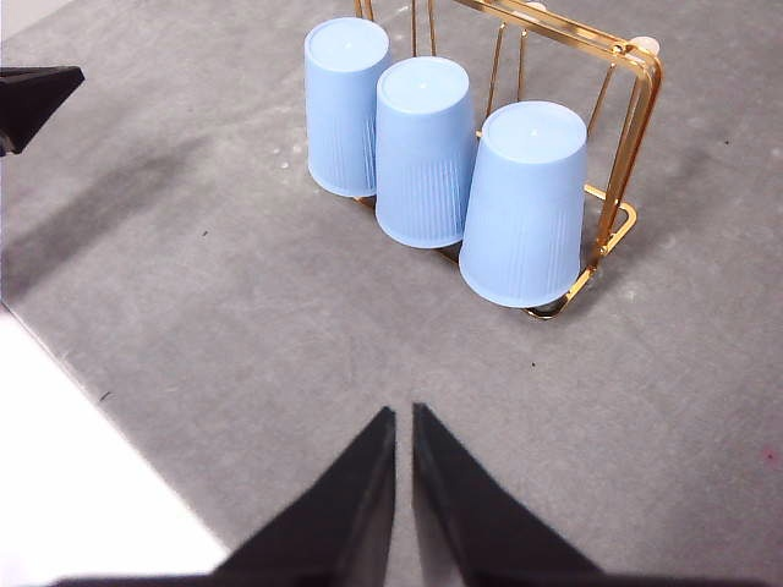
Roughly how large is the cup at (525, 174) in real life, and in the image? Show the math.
Physical span ~ 12.3 cm
Endpoints: (516, 307), (530, 102)
Span in the image = sqrt((530 - 516)**2 + (307 - 102)**2) = 205 px
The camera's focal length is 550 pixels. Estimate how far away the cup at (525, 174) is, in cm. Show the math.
Depth = focal length * physical span / span in the image = 550 * 12.3 / 205 = 33.0 cm
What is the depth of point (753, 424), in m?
0.344
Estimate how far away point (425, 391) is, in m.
0.381
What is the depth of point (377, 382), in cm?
38.9
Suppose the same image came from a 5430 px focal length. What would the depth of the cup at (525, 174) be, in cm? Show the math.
Depth = focal length * physical span / span in the image = 5430 * 12.3 / 205 = 325.8 cm
